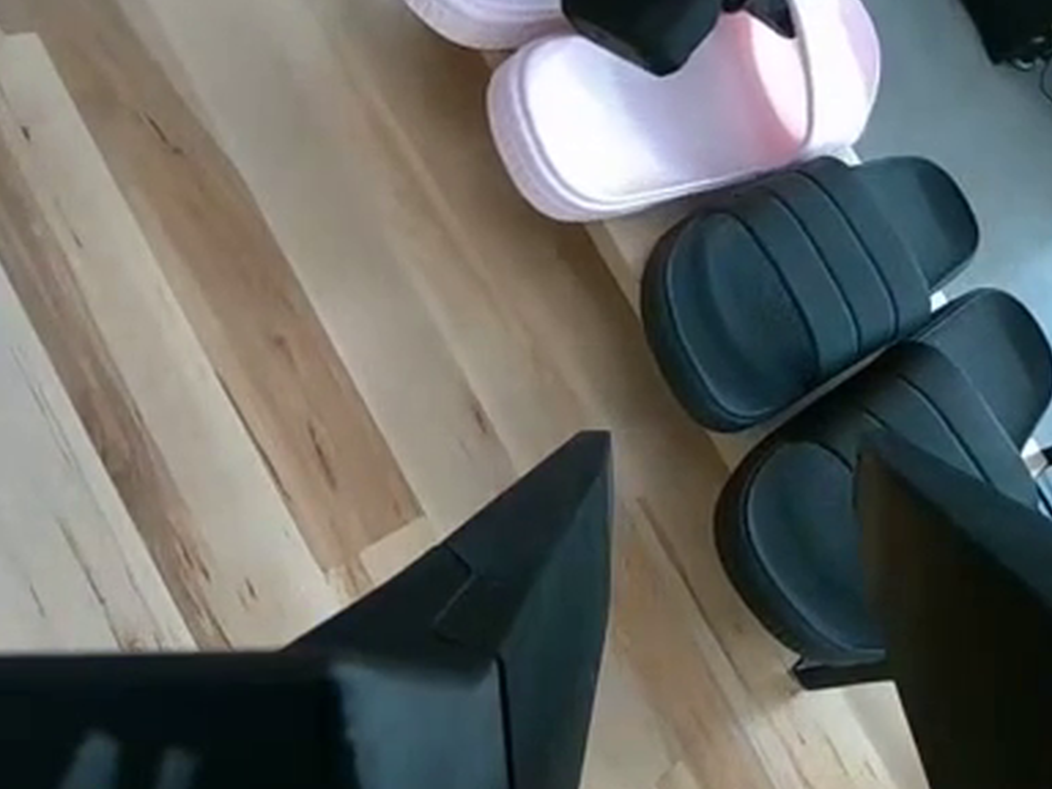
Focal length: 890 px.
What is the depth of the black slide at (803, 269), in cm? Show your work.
Actual size ≈ 8.7 cm
Opposite edges: (753, 185), (857, 359)
Size in pixels = √((857 − 753)² + (359 − 185)²) = 203 px
Depth = focal length × actual size ÷ size in pixels = 890 × 8.7 ÷ 203 = 38.1 cm
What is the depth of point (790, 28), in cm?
43.1
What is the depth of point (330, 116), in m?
0.391
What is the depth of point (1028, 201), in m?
2.547
